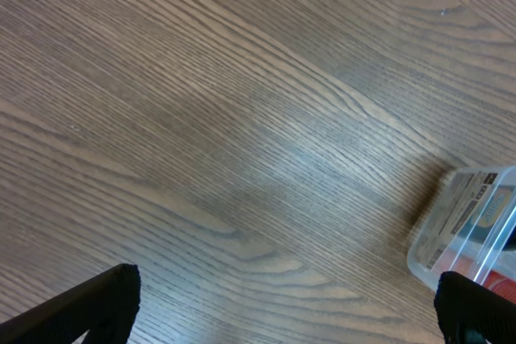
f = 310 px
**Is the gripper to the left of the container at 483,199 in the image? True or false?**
True

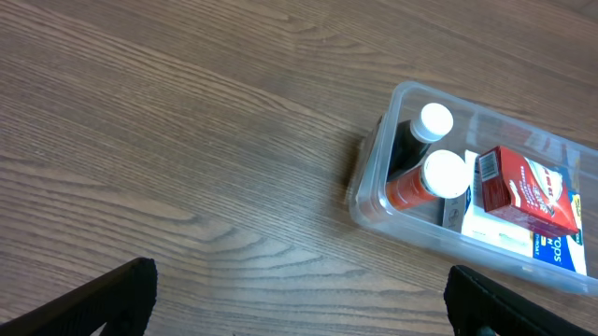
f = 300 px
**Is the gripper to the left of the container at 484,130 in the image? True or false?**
True

